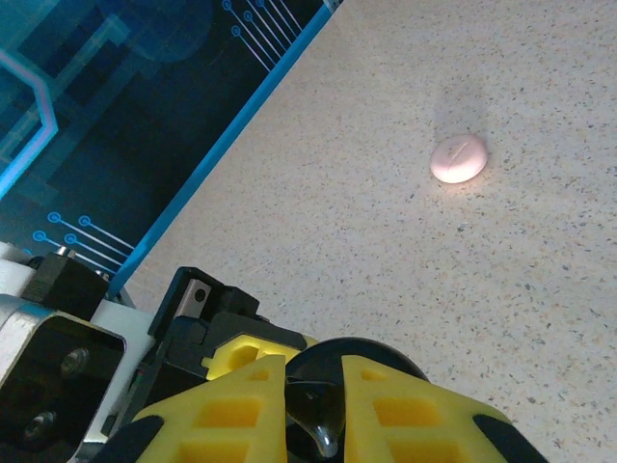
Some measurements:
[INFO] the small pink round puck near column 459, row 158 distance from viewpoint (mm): 326
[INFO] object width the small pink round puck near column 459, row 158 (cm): 4.8
